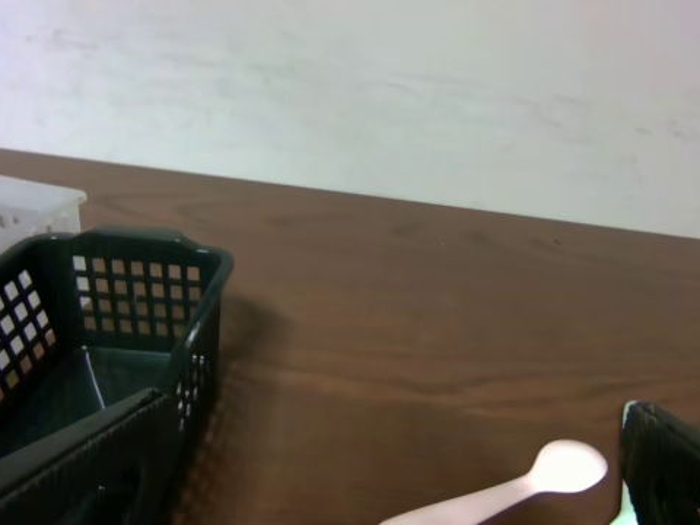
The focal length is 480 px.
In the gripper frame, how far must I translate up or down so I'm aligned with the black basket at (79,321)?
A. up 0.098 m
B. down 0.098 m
B
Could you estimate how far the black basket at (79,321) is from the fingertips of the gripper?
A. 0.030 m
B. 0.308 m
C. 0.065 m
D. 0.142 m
B
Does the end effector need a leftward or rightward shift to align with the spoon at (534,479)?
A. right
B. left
A
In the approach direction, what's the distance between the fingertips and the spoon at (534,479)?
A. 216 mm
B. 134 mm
B
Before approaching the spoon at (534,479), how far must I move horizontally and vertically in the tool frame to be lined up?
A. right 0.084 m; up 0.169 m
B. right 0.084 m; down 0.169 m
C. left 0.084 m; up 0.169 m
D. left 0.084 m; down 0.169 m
B
